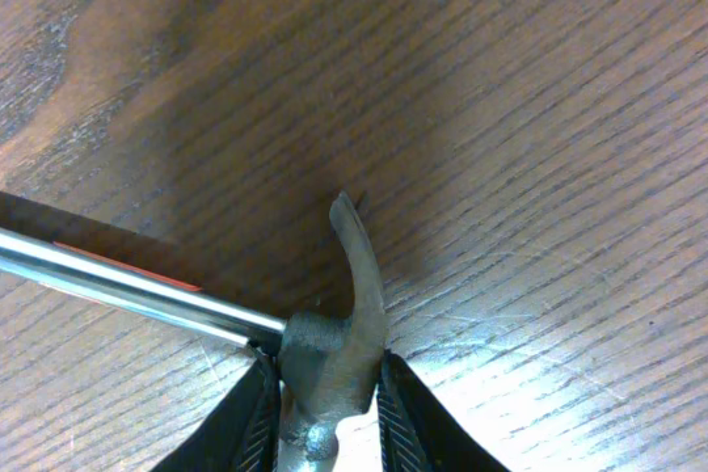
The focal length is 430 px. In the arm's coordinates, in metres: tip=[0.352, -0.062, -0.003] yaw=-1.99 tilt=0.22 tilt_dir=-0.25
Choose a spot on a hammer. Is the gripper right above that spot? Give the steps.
Hammer: at (296, 430)
Spot straight below the gripper: (325, 390)
Gap right in the picture ≈ -0.006 m
Gap up in the picture ≈ -0.008 m
Picture right, in the arm's axes = (cos(yaw), sin(yaw)) = (cos(-1.99), sin(-1.99)) = (-0.407, -0.913)
Picture up, in the arm's axes = (-sin(yaw), cos(yaw)) = (0.913, -0.407)
Move = gap right × picture right + gap up × picture up = -0.006 × (-0.407, -0.913) + (-0.008) × (0.913, -0.407) = (-0.005, 0.009) m
New position = tip + move = (0.352, -0.062) + (-0.005, 0.009) = (0.347, -0.053) m
Length of the move = √((-0.005)² + 0.009²) = 0.010 m
Lined up (within 0.02 m)? 0.010 < 0.02, so yes
